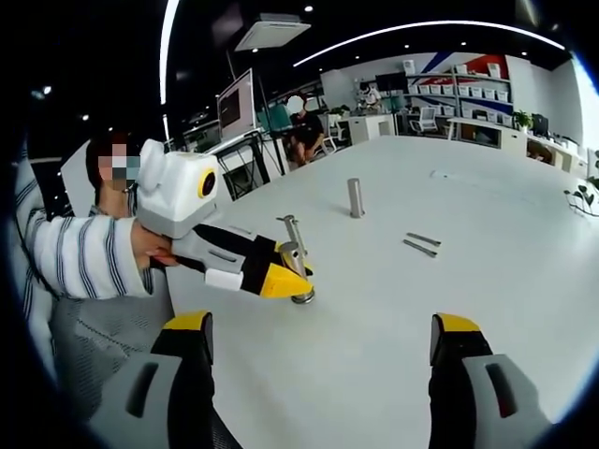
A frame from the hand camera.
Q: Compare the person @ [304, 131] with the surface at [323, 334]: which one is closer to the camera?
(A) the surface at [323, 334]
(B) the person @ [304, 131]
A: A
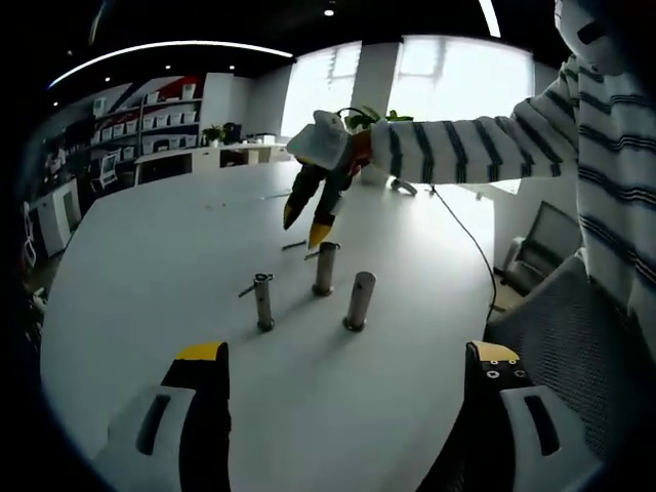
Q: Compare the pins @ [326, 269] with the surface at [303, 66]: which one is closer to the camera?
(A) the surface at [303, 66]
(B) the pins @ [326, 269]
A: B
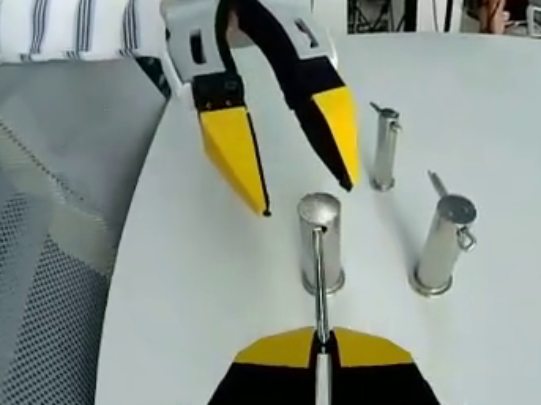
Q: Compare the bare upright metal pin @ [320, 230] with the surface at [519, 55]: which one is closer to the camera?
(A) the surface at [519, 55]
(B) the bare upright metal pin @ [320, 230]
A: B
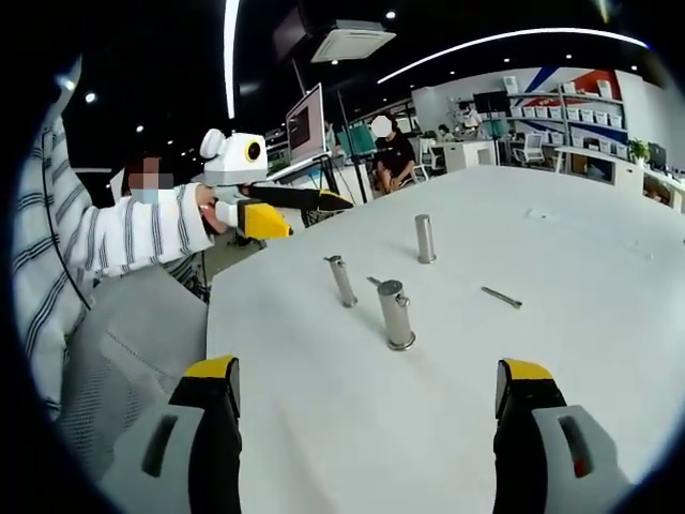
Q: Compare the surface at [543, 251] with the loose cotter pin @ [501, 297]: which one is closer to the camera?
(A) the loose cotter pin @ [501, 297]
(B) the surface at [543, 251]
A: A
